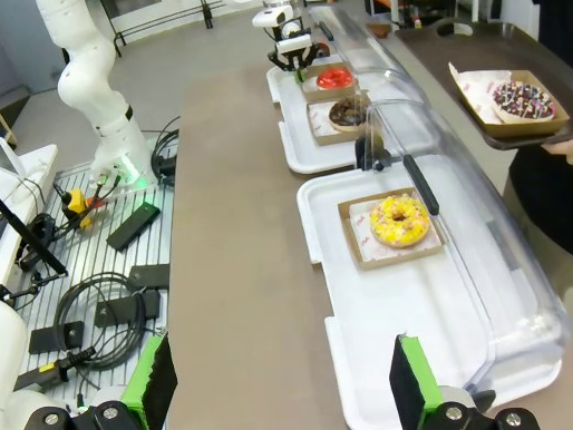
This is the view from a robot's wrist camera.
(1) how far away is the surface at (112, 164) from the camera in this shot
[millimetres] A rough figure will do.
Solution: Approx. 1034 millimeters.
(2) What depth would a depth sensor at the camera report for the surface at (413, 20), in millimetres? A rough figure will do.
Solution: Approx. 2909 millimeters.
(3) Tell me the distance between the camera and the surface at (482, 257). [millimetres] A rough figure will do.
Solution: Approx. 379 millimeters.
